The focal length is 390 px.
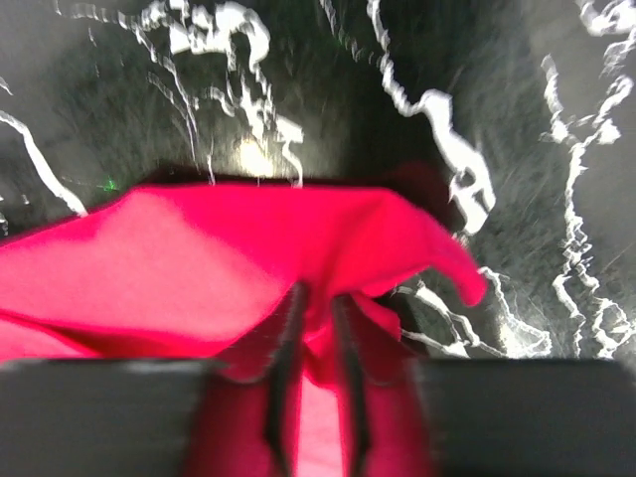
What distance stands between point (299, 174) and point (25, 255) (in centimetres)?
12.3

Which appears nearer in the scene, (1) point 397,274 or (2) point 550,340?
(1) point 397,274

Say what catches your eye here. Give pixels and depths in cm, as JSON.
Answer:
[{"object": "cloth", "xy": [219, 268], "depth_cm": 15.3}]

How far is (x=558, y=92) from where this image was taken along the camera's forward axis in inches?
4.47

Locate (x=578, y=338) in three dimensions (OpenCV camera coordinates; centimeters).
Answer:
(10.7, 4.0, 16.0)

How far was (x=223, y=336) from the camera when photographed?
0.172 metres

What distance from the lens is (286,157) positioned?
0.136 metres

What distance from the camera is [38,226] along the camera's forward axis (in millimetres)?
168

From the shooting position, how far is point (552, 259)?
0.142m

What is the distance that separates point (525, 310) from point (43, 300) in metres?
0.208

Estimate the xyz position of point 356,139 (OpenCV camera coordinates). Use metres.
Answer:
(0.011, -0.034, 0.129)

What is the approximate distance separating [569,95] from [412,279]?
0.081m

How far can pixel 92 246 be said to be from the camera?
156 millimetres

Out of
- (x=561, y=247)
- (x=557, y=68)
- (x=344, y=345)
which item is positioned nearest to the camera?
(x=344, y=345)

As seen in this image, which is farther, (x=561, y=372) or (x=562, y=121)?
(x=562, y=121)

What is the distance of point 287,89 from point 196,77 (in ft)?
0.100

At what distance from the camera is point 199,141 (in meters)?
0.137

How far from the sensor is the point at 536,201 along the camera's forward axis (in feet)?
0.432
